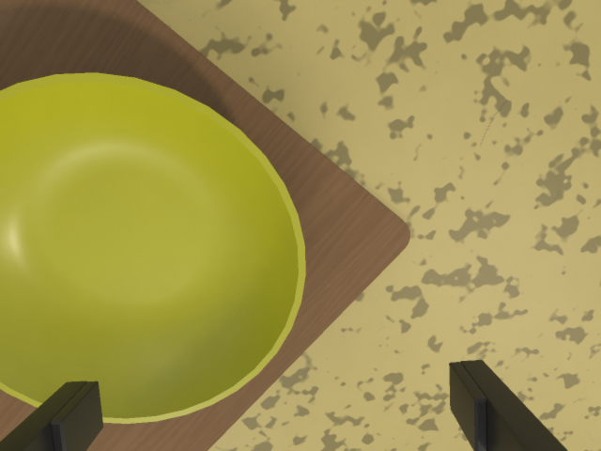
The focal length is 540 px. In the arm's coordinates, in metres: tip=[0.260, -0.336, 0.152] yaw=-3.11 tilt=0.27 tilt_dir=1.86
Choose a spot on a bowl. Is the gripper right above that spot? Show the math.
Bowl: pixel (138, 247)
Going straight down, the gripper lands at: (265, 210)
Offset right in the picture ~ -0.059 m
Offset up in the picture ~ -0.018 m
Picture right, in the arm's axes = (cos(yaw), sin(yaw)) = (cos(-3.11), sin(-3.11)) = (-1.000, -0.032)
Picture up, in the arm's axes = (-sin(yaw), cos(yaw)) = (0.032, -1.000)
Move = offset right * picture right + offset up * picture up = -0.059 * (-1.000, -0.032) + (-0.018) * (0.032, -1.000) = (0.058, 0.020) m
Goal = tip + move = (0.260, -0.336) + (0.058, 0.020) = (0.318, -0.316) m
Length of the move = sqrt(0.058**2 + 0.020**2) = 0.061 m
Lined up (within 0.02 m)? 0.061 >= 0.02, so no
